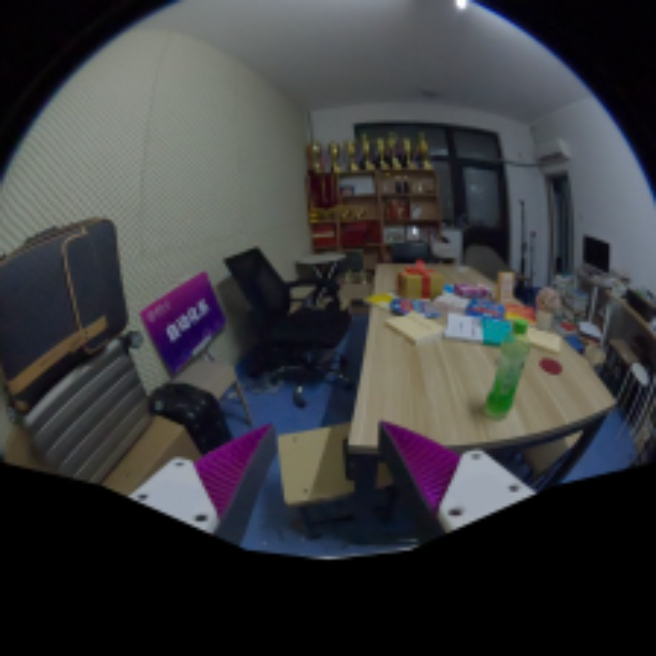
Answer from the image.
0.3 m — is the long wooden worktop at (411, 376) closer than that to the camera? no
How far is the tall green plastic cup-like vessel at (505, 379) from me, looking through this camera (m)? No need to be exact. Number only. 0.4
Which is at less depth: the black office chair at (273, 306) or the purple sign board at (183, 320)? purple sign board
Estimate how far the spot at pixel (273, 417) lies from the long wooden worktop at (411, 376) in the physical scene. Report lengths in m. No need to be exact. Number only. 1.1
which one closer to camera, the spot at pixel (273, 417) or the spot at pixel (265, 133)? spot at pixel (273, 417)
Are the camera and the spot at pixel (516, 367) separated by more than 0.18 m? yes
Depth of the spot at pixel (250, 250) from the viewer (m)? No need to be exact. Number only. 1.7
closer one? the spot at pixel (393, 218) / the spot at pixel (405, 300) spot at pixel (405, 300)
